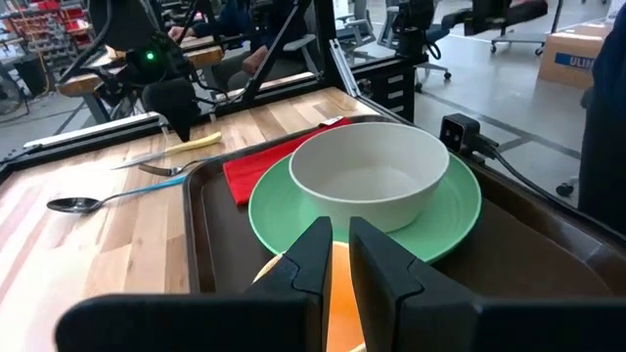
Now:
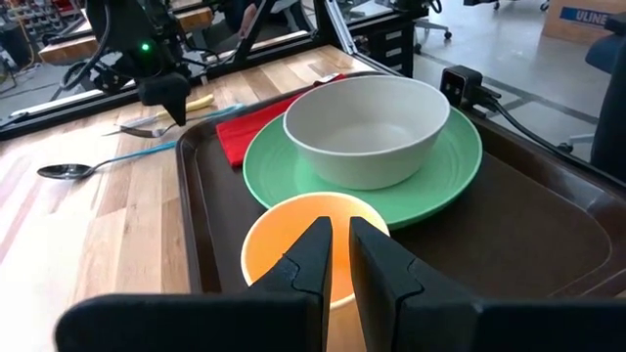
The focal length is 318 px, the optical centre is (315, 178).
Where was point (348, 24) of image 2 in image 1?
[352, 68]
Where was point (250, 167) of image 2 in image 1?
[256, 209]
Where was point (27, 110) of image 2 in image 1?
[41, 141]
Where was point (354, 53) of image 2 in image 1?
[357, 95]
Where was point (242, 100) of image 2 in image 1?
[249, 139]
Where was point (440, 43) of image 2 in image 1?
[440, 83]
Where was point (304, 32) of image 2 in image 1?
[310, 74]
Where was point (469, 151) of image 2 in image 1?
[468, 197]
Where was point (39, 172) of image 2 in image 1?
[48, 205]
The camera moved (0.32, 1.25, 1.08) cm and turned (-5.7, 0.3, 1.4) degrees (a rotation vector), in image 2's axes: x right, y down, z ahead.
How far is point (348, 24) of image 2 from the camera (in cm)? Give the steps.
In image 1: (352, 68)
Lens distortion: small
Corrected for the turn = (352, 68) rotated by (5.7, -0.3, -1.4) degrees = (349, 30)
Disparity in y = 30 - 24 = 6 px, too small to triangulate
Estimated depth ≈ 80.2 cm
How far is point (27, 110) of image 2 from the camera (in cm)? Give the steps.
In image 1: (41, 141)
Lens distortion: small
Corrected for the turn = (41, 141) rotated by (5.7, -0.3, -1.4) degrees = (33, 115)
Disparity in x = 33 - 27 = 6 px, too small to triangulate
Estimated depth ≈ 72.5 cm
